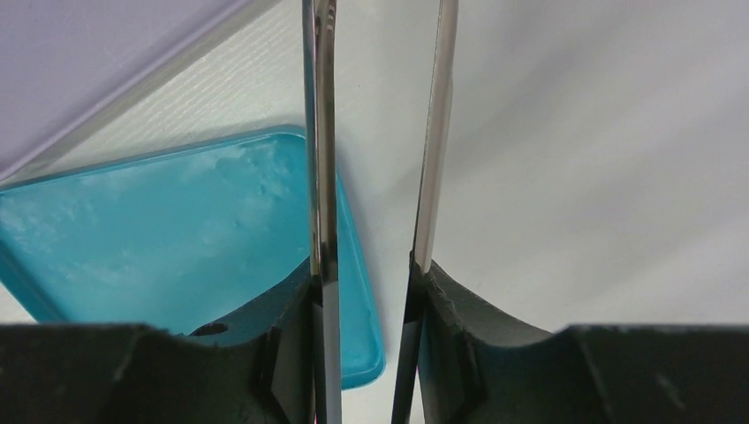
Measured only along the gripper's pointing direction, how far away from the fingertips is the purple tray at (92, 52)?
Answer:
Looks like 7 centimeters.
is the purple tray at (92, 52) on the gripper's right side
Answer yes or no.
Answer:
no
